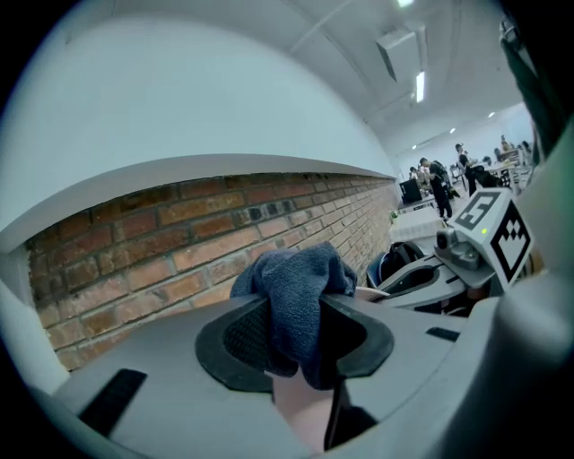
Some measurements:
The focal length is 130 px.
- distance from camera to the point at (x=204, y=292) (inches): 10.8
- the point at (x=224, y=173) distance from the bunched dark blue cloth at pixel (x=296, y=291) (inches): 12.9
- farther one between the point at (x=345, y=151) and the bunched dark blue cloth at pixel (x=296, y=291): point at (x=345, y=151)
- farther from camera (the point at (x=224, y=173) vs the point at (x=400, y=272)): point at (x=224, y=173)
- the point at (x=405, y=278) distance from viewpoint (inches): 5.3
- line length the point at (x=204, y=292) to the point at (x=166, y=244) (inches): 5.7
